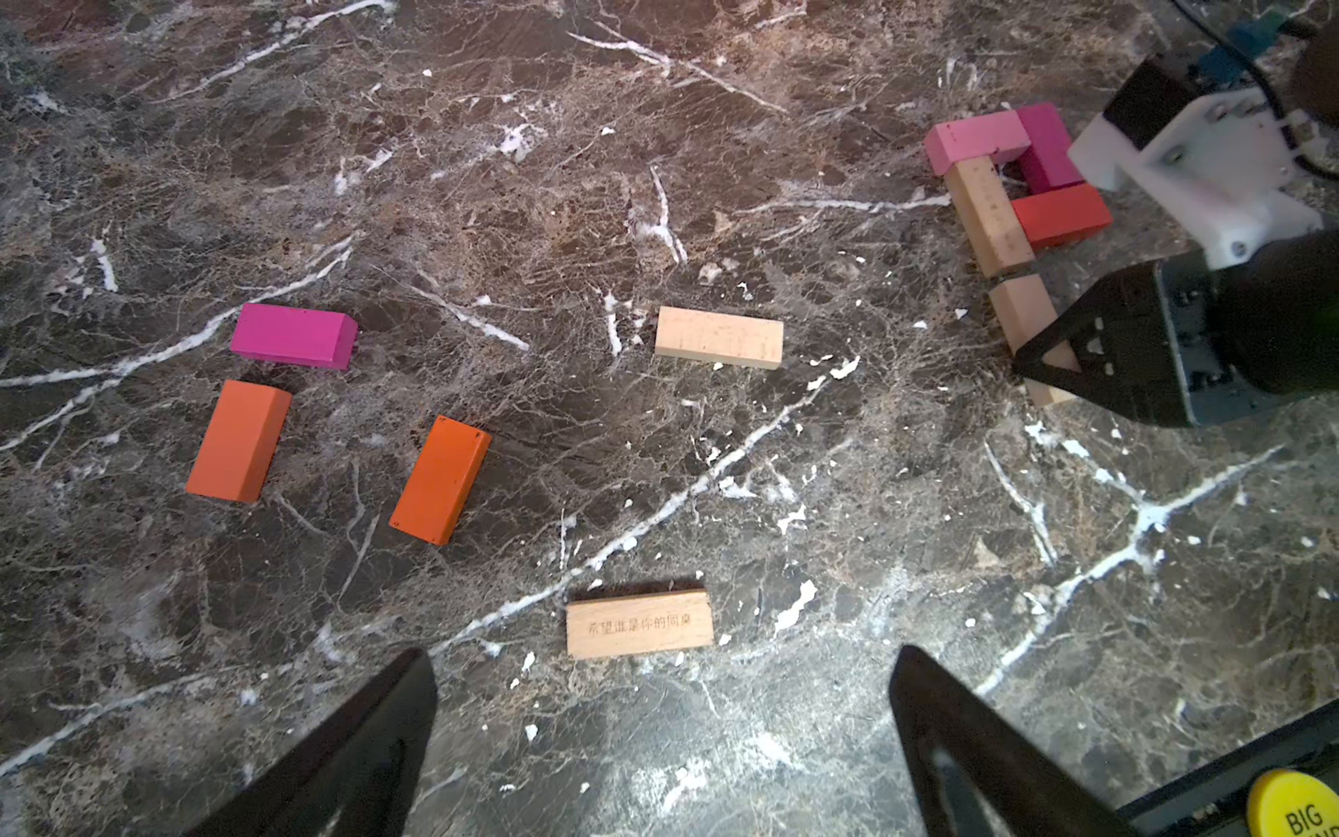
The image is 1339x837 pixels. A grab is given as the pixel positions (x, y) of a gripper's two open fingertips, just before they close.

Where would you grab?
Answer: [[231, 331], [365, 365]]

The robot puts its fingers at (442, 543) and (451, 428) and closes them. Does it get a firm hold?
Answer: No

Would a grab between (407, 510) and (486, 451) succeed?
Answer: No

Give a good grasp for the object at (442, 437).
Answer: [[406, 463], [489, 497]]

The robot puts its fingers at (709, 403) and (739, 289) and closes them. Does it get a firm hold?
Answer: Yes

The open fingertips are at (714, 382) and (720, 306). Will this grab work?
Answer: Yes

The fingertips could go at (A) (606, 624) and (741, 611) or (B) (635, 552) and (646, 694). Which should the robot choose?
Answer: B

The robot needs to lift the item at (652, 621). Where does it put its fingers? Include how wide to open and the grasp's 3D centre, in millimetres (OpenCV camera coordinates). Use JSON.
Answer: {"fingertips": [[637, 571], [644, 672]], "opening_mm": 47, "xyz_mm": [-9, 107, 251]}

